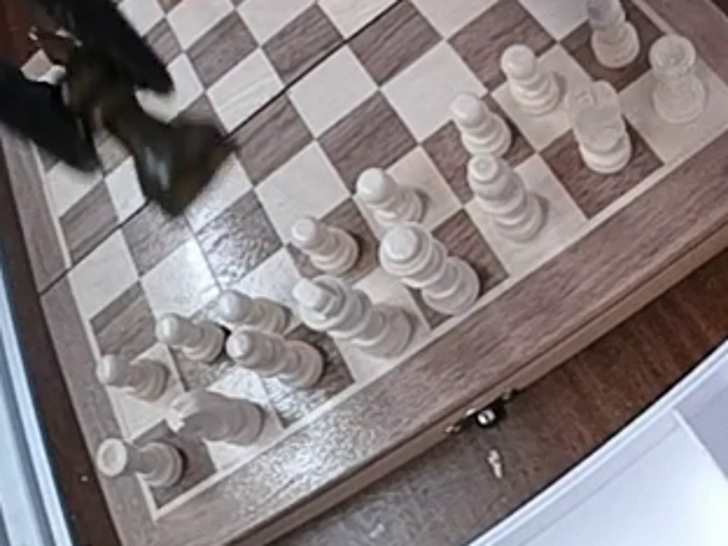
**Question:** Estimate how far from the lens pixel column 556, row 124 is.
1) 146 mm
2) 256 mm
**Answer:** 2

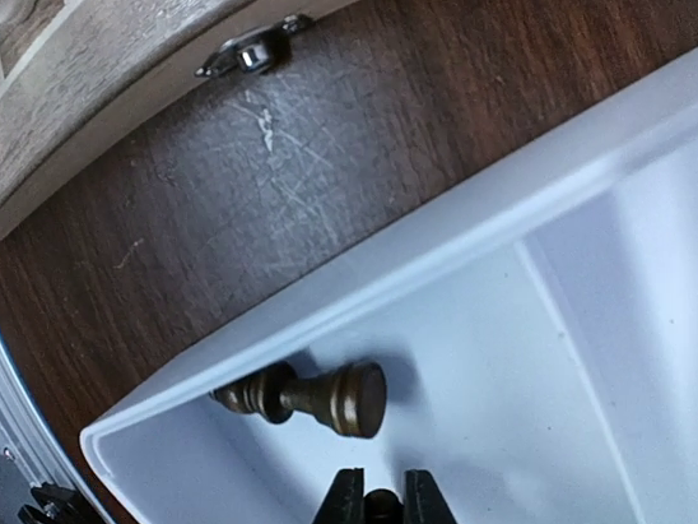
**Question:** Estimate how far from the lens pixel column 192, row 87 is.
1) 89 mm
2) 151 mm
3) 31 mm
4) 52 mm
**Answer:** 1

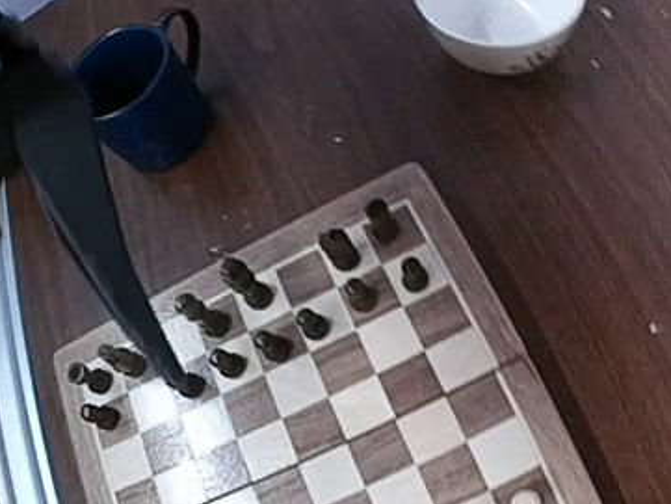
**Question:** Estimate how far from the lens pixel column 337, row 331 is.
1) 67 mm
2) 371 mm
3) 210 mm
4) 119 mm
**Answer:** 2

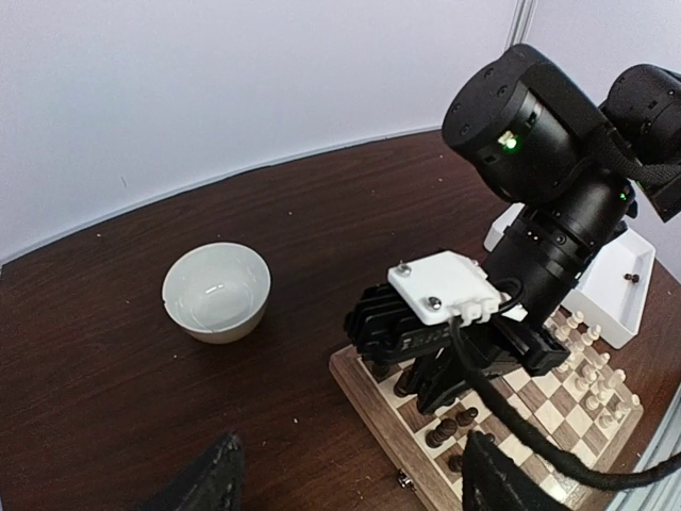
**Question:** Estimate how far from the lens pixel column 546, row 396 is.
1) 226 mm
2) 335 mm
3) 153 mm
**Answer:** 2

